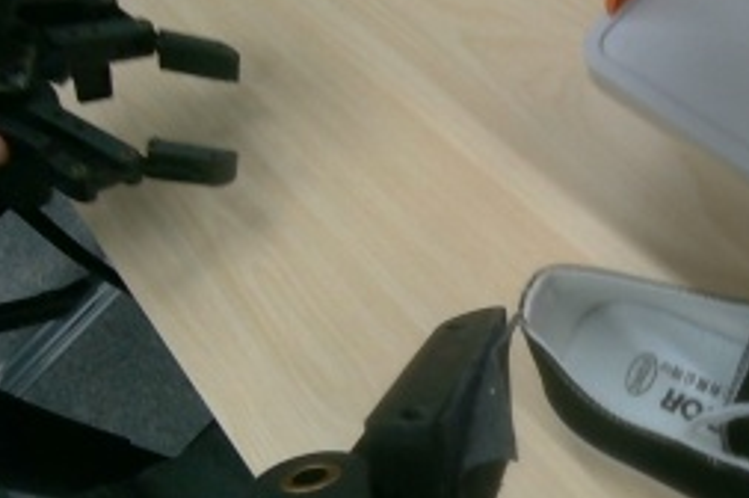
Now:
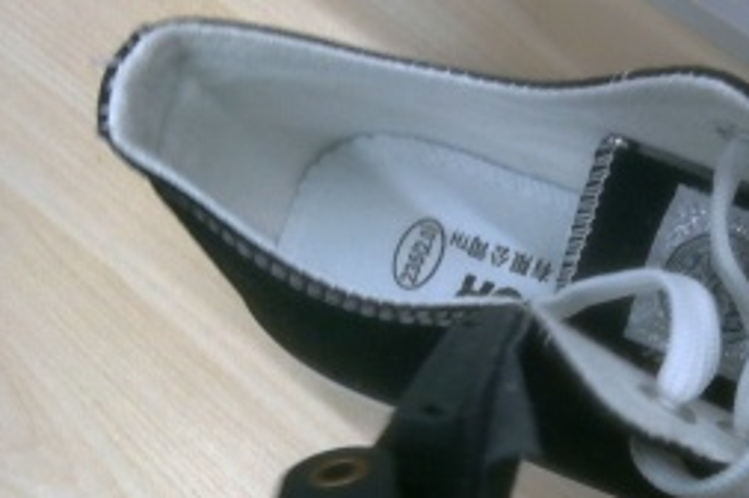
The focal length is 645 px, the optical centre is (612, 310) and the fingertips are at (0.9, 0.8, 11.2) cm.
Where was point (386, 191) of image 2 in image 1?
[623, 335]
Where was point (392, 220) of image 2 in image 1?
[626, 353]
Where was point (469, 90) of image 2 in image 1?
[685, 298]
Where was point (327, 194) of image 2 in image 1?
[590, 335]
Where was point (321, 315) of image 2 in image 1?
[587, 412]
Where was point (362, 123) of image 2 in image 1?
[616, 298]
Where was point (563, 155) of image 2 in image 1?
[734, 324]
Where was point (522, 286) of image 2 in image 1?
[702, 398]
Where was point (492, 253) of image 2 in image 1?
[685, 377]
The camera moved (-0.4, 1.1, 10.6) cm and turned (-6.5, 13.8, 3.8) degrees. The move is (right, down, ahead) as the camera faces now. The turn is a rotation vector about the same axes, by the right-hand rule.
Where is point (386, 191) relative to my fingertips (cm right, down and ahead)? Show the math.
Match in image 1: (623, 335)
Lens distortion: small
With the camera's turn undone = (623, 335) rotated by (6.5, -13.8, -3.8) degrees = (464, 266)
Shift in x = 464 - 386 = 78 px
Pixels from centre = 464 - 612 = -148 px
Depth = (focal length × move right - pixels from centre × move ahead) / shift = (645 × (-0.4) - (-148) × 10.6) / 78 = (-258 - (-1568.8)) / 78 = 1310.8 / 78 = 16.8 cm
Right of the camera = (x - centre x) × depth / focal length = (386 - 612) × 16.8 / 645 = -5.9 cm
Down from the camera = (y - centre y) × depth / focal length = (191 - 310) × 16.8 / 645 = -3.1 cm
Offset = (right, down, depth) - fingertips = (-5.9, -3.1, 16.8) - (0.9, 0.8, 11.2) = (-6.8, -3.9, 5.6) cm
Between the fingers? no
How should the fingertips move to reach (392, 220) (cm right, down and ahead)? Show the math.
Match in image 1: (626, 353)
Lens distortion: small
With the camera's turn undone = (626, 353) rotated by (6.5, -13.8, -3.8) degrees = (469, 284)
Shift in x = 469 - 392 = 77 px
Pixels from centre = 469 - 612 = -143 px
Depth = (focal length × move right - pixels from centre × move ahead) / shift = (645 × (-0.4) - (-143) × 10.6) / 77 = (-258 - (-1515.8)) / 77 = 1257.8 / 77 = 16.3 cm
Right of the camera = (x - centre x) × depth / focal length = (392 - 612) × 16.3 / 645 = -5.6 cm
Down from the camera = (y - centre y) × depth / focal length = (220 - 310) × 16.3 / 645 = -2.3 cm
Offset = (right, down, depth) - fingertips = (-5.6, -2.3, 16.3) - (0.9, 0.8, 11.2) = (-6.5, -3.1, 5.1) cm
Between the fingers? no
